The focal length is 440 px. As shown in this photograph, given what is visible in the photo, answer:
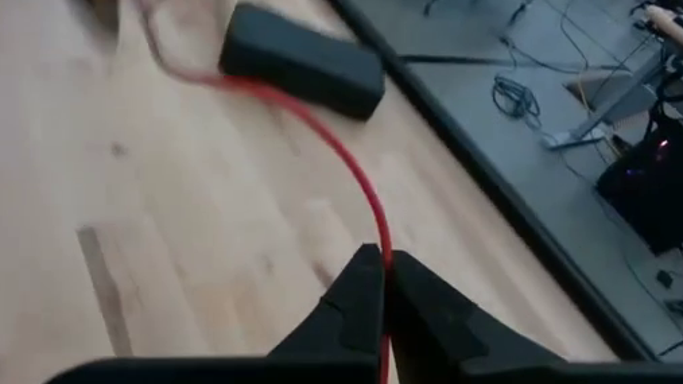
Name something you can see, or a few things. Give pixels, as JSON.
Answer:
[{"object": "reddish-orange cord", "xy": [383, 228]}]

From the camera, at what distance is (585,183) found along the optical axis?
2.242 metres

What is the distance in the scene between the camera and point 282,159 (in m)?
0.367

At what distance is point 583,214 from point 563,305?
6.222 ft

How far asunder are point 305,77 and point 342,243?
168 millimetres

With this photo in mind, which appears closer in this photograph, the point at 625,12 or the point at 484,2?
the point at 484,2

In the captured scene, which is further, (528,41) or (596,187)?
(528,41)

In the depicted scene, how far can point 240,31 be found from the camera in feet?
1.286

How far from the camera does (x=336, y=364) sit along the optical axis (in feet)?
0.116

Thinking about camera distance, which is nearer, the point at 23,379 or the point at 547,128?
the point at 23,379

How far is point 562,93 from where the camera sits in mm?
2929

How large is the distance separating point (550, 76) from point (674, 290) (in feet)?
5.530

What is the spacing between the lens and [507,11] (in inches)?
138.43

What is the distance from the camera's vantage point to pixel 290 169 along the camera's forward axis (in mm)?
363

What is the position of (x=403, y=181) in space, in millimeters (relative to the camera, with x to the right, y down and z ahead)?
(59, -10, 414)

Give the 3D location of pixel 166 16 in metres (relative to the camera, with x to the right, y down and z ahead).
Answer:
(-0.171, -0.171, 0.426)

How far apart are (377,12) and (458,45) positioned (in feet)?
1.864

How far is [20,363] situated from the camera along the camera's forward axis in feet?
0.679
